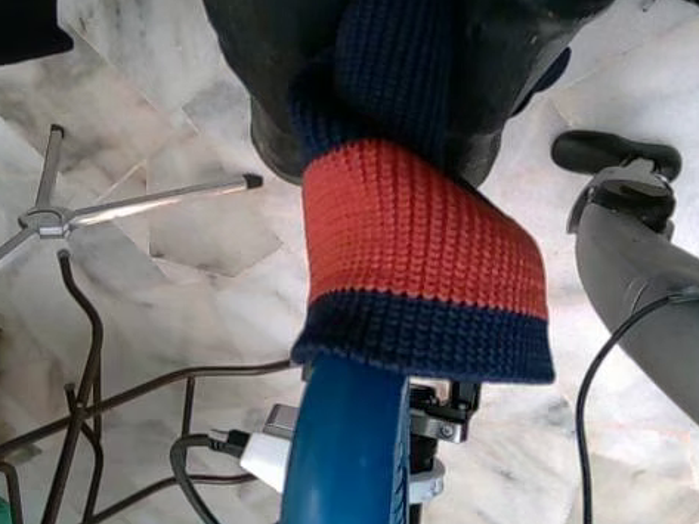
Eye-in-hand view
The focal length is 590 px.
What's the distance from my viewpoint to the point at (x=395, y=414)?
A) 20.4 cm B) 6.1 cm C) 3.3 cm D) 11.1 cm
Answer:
B)
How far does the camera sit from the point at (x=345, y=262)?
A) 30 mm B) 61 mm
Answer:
B)
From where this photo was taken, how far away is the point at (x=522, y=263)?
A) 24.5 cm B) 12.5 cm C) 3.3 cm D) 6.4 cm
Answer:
D)
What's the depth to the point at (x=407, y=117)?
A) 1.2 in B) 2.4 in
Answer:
B)
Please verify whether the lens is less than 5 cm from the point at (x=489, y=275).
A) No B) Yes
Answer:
A)
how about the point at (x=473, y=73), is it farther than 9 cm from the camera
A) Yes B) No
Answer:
B)
